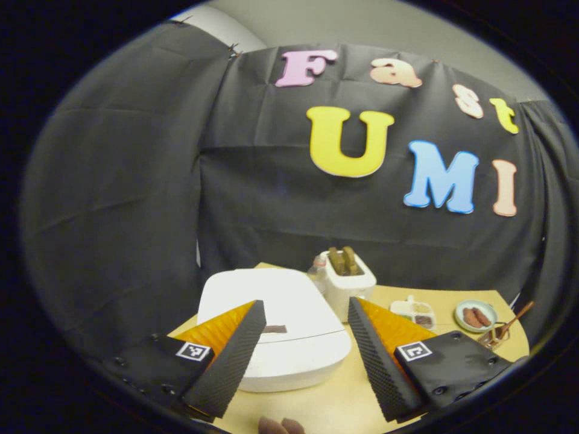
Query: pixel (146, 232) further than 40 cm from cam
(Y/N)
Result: Y
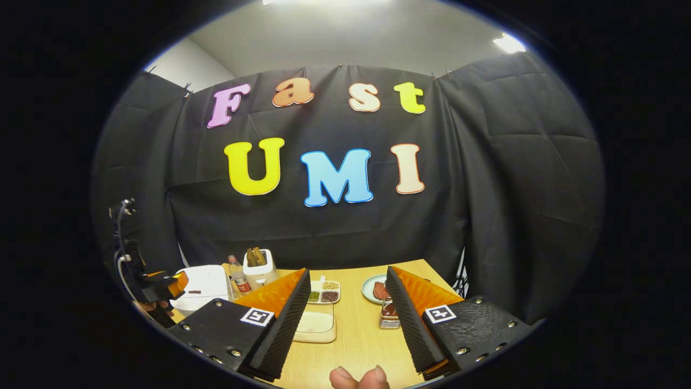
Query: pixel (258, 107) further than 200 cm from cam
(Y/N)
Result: N
